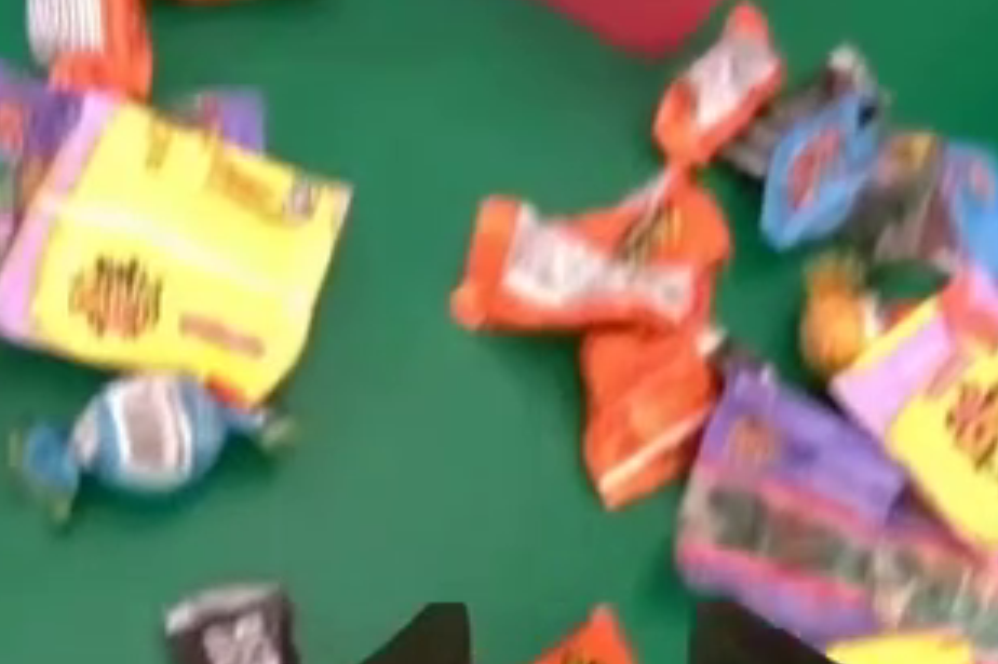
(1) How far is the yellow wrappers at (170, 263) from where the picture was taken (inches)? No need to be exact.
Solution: 11
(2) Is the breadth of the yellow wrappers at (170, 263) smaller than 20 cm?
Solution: Yes.
